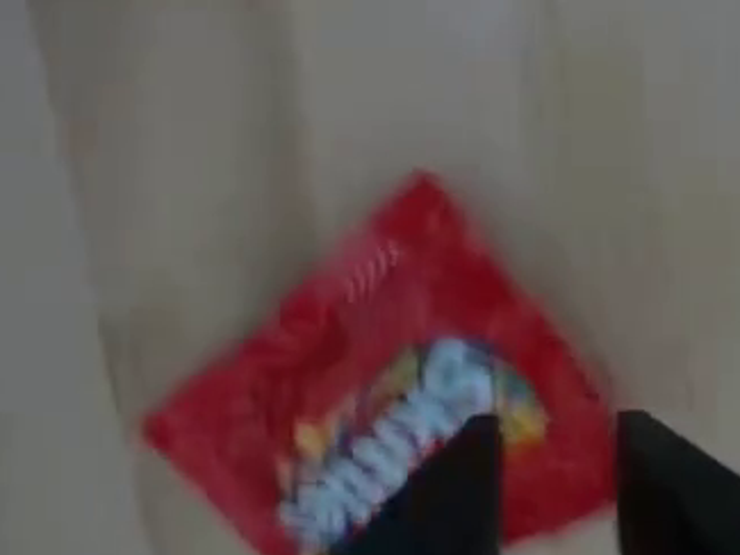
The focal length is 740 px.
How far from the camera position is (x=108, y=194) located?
157 millimetres

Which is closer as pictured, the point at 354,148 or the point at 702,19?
the point at 702,19

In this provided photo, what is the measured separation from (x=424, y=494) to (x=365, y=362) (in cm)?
5.9

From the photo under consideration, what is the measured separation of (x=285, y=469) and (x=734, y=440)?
0.09 m

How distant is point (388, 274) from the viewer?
0.433ft

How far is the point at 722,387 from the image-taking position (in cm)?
13.2

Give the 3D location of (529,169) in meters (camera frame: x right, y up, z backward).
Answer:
(0.029, 0.020, -0.133)

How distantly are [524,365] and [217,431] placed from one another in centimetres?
6.1

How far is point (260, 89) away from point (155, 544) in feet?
0.34

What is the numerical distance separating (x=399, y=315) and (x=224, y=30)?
0.203 ft

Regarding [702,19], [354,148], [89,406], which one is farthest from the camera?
[89,406]

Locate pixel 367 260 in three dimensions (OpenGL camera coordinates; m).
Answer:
(0.000, 0.003, -0.134)

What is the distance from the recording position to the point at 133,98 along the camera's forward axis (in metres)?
0.15

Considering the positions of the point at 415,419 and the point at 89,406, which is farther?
the point at 89,406

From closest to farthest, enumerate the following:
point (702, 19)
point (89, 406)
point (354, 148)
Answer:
1. point (702, 19)
2. point (354, 148)
3. point (89, 406)

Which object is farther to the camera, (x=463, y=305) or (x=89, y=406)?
(x=89, y=406)

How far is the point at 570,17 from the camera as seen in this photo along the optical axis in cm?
12.6

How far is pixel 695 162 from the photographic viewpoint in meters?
0.12

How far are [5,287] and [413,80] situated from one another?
0.10 meters

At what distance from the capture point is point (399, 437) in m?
0.13

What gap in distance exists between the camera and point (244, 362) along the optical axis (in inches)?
5.72

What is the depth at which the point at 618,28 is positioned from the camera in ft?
0.41

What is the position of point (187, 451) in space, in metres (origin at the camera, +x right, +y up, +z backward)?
(-0.036, -0.035, -0.152)
